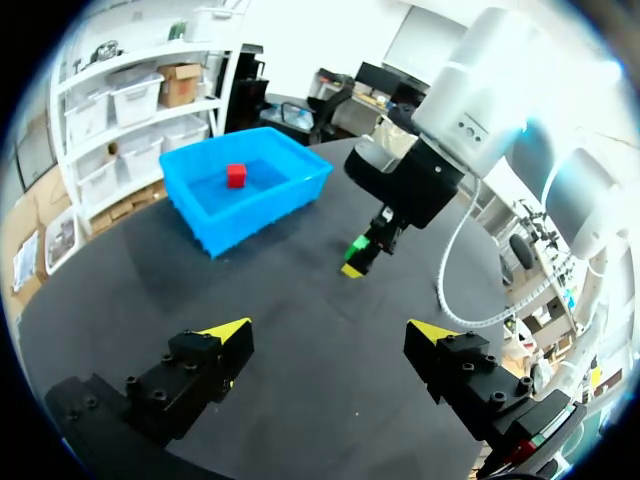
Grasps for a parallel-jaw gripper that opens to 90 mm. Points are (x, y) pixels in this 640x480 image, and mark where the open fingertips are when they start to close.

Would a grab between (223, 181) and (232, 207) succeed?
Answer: No

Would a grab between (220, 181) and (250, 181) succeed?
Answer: Yes

